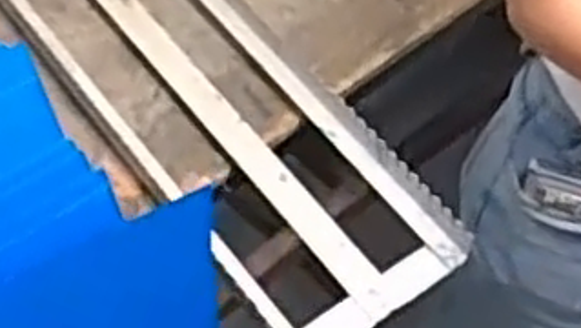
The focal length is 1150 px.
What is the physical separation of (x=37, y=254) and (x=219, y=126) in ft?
1.068

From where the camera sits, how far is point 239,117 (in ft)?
3.261

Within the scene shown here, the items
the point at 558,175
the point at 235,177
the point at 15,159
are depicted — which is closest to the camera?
the point at 15,159

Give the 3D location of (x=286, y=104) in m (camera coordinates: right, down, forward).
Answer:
(-0.003, -0.052, 1.014)

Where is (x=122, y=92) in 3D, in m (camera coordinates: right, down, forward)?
(-0.150, -0.064, 1.026)

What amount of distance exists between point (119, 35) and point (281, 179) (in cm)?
21.6

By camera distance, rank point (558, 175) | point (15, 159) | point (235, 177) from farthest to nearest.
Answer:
point (235, 177), point (558, 175), point (15, 159)

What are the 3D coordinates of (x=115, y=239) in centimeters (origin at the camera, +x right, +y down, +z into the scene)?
(-10.9, 4.7, 71.8)

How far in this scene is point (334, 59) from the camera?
41.70 inches

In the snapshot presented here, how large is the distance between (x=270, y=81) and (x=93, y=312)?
1.181ft

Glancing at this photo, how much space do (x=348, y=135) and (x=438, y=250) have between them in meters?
0.130

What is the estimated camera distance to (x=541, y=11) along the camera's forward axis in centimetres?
78.7

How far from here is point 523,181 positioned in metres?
0.919

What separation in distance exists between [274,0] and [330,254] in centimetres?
30.1

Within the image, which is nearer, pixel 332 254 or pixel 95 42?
pixel 332 254

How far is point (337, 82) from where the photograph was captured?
104.8 cm

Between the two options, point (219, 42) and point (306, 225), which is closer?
point (306, 225)

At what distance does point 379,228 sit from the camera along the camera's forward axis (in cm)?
118.9

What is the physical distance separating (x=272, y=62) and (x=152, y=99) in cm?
11.3

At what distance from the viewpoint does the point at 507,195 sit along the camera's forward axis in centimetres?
95.0

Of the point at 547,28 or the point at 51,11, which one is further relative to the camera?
the point at 51,11

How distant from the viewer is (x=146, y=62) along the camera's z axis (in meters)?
1.028

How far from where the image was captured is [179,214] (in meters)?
0.727
